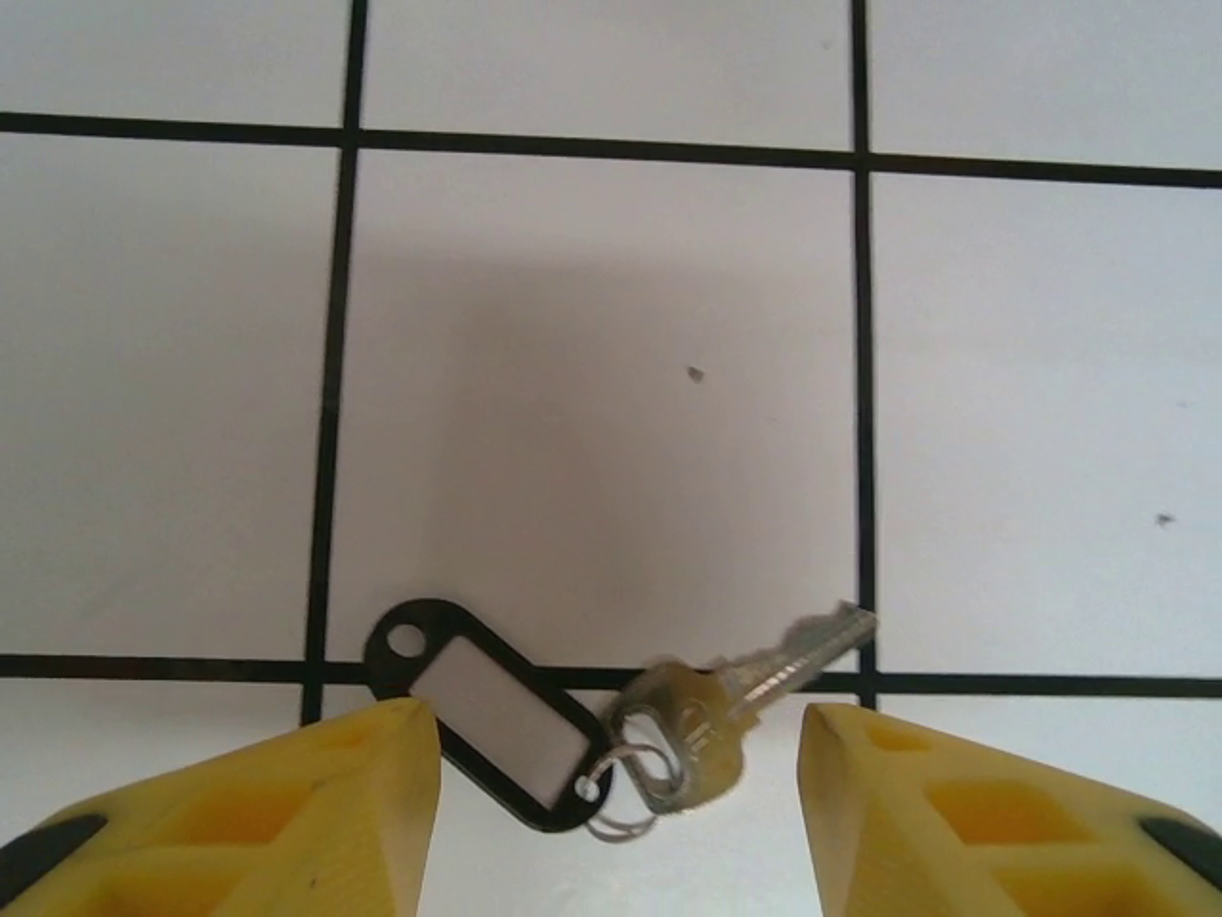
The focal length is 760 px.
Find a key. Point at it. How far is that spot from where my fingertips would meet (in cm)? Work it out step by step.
Where the fingertips would meet: at (618, 737), depth ≈ 9.4 cm
Key: at (701, 711), depth ≈ 13.4 cm
Forward = object depth - fingertip depth = 13.4 - 9.4 = 4.0 cm
Right of the fingertips ≈ 1.5 cm
Down from the fingertips ≈ 1.0 cm
Distance = √(forward² + right² + down²) = √(4.0² + 1.5² + 1.0²) = 4.4 cm
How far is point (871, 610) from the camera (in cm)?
13.9
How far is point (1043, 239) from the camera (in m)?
0.148
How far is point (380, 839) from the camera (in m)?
0.073
